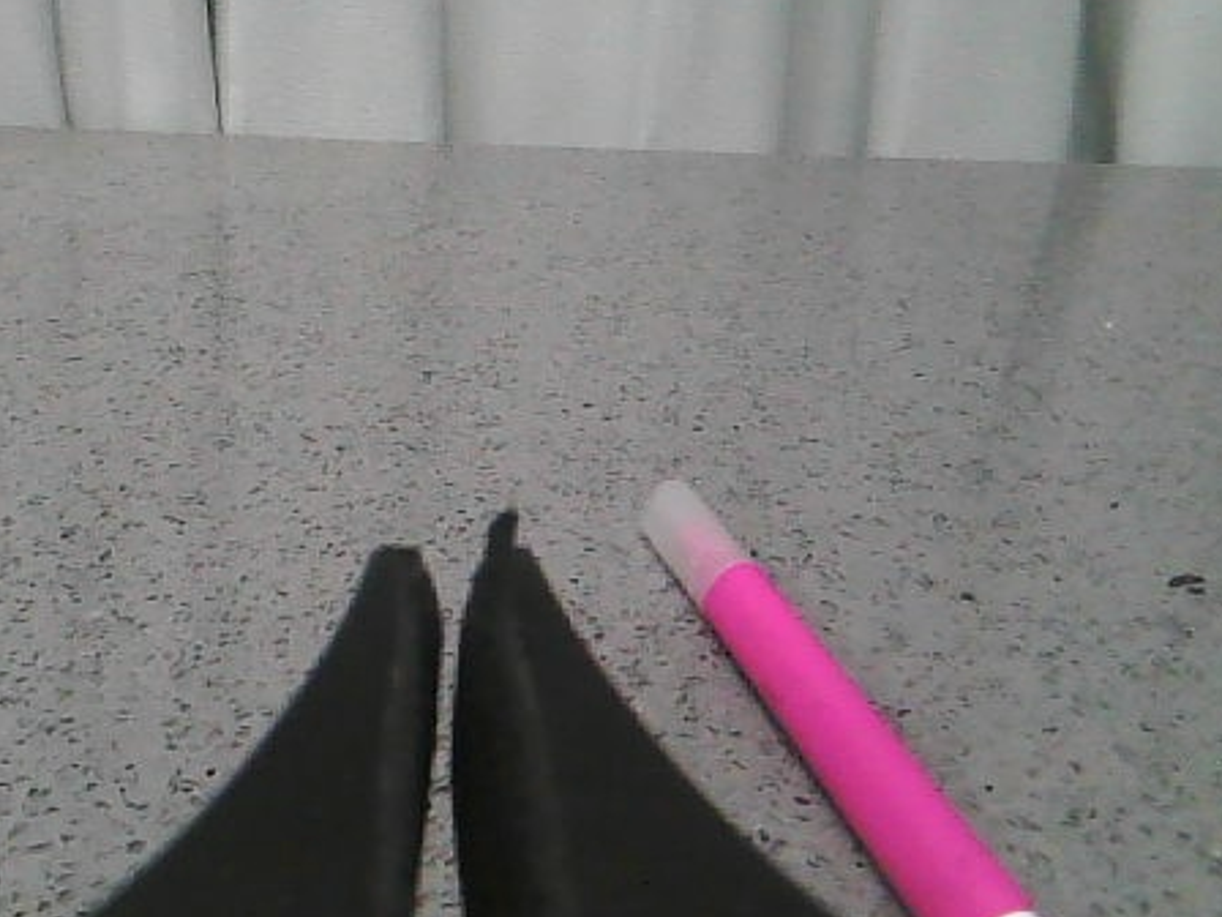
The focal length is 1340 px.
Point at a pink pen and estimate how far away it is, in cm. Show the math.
Pixel: (838, 735)
Opposite edges: (806, 767), (878, 713)
Apparent span = √((878 - 806)² + (767 - 713)²) = 90 px
True span ≈ 1.6 cm
Depth = focal length × true span / apparent span = 1340 × 1.6 / 90 = 23.8 cm
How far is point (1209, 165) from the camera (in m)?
0.628
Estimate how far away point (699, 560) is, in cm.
29.2
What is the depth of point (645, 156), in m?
0.618
